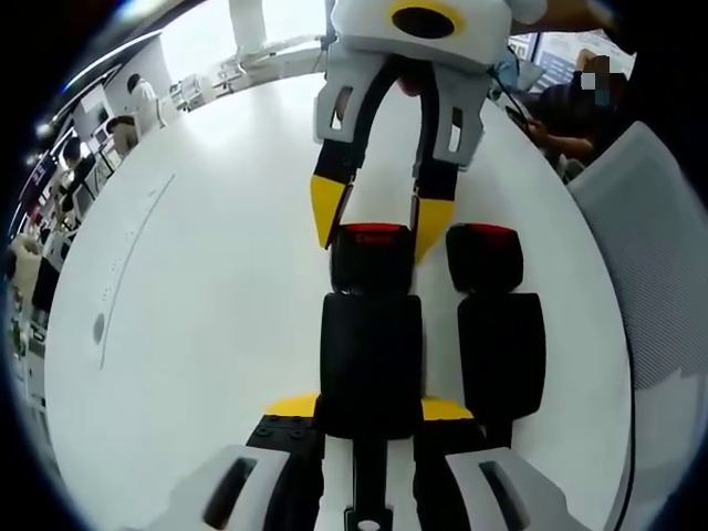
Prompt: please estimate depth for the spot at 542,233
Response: roughly 17.5 centimetres

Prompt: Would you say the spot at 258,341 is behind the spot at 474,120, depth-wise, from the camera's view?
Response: yes

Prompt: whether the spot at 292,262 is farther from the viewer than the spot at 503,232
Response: yes

